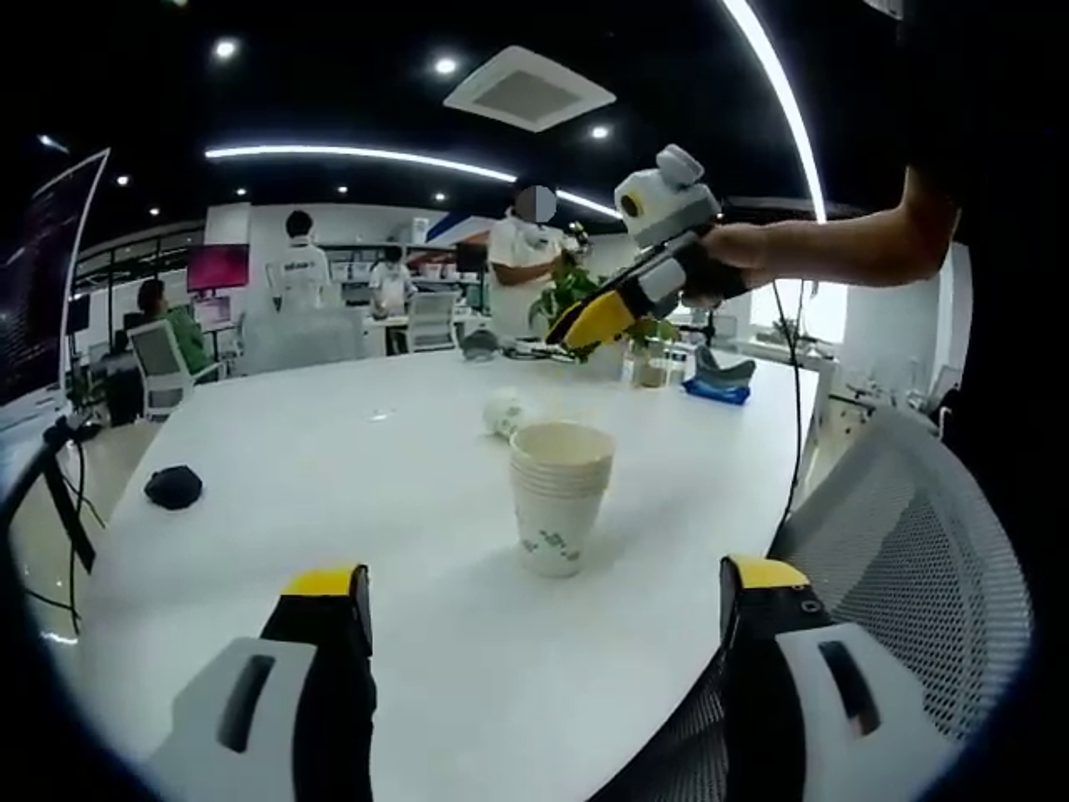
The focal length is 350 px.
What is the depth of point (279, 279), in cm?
175.2
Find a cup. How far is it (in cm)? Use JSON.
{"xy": [552, 446], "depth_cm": 27.6}
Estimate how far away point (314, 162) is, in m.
2.947
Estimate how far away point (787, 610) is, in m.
0.063
